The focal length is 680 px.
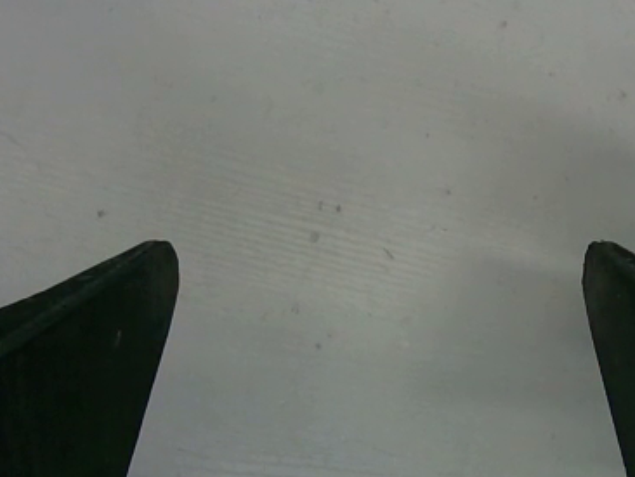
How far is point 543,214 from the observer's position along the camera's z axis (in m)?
0.31

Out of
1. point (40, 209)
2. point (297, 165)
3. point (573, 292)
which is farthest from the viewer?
point (573, 292)

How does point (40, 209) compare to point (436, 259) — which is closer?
point (40, 209)

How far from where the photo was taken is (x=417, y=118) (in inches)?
11.99

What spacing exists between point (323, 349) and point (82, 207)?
0.362 feet

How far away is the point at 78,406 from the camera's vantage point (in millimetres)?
117

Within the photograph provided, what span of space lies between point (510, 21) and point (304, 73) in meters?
0.11

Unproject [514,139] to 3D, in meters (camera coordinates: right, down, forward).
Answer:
(0.094, -0.047, 0.314)

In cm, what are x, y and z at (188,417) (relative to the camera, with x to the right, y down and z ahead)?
(-4.9, 6.8, 27.5)

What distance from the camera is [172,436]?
27.4 centimetres

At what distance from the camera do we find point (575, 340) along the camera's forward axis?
313 millimetres

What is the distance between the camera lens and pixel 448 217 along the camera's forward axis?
0.30 meters

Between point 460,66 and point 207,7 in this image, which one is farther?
point 460,66

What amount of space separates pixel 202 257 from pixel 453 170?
117 millimetres

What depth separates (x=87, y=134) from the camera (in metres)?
0.28

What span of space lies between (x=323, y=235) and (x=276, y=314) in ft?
0.12

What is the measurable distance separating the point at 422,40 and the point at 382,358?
0.15m

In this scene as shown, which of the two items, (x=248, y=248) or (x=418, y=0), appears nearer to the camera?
(x=248, y=248)

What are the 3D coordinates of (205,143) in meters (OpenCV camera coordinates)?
(-0.045, -0.040, 0.285)

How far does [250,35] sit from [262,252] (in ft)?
0.31

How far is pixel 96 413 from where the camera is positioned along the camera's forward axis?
0.12 m

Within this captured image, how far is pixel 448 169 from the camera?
30.6cm

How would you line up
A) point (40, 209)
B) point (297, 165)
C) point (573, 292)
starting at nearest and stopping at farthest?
point (40, 209) < point (297, 165) < point (573, 292)
